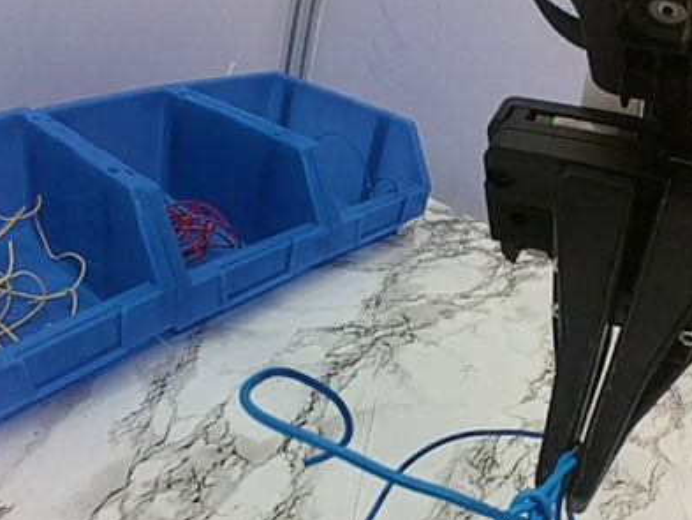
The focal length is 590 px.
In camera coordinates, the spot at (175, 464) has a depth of 320 mm.
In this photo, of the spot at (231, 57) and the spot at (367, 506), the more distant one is the spot at (231, 57).
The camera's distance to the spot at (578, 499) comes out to 118 mm.
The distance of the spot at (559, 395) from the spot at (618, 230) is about 42 mm.
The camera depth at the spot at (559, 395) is 125 mm.
